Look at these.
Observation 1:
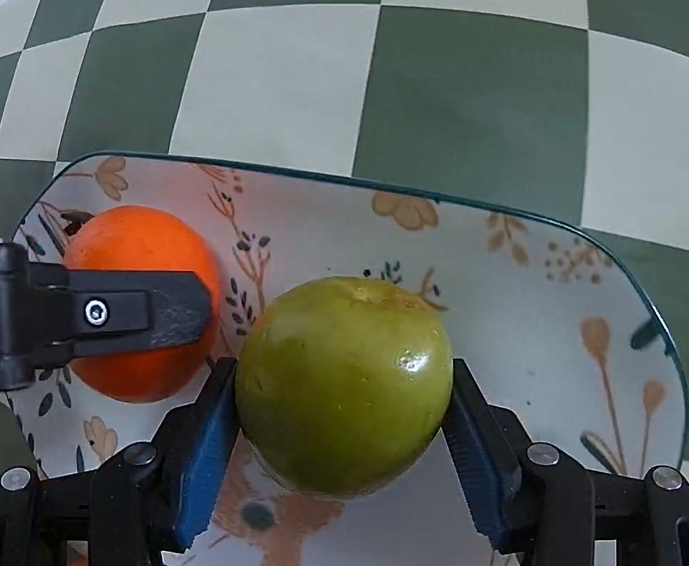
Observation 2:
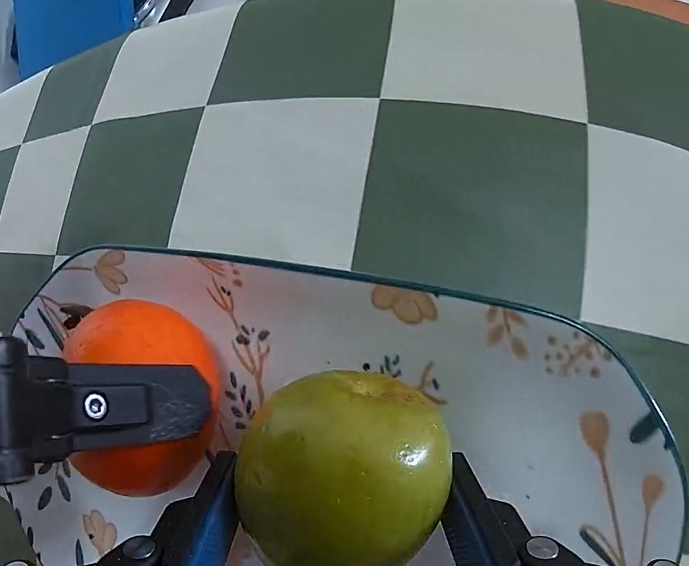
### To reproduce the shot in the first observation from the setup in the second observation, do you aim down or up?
down

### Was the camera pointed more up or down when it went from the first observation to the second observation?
up

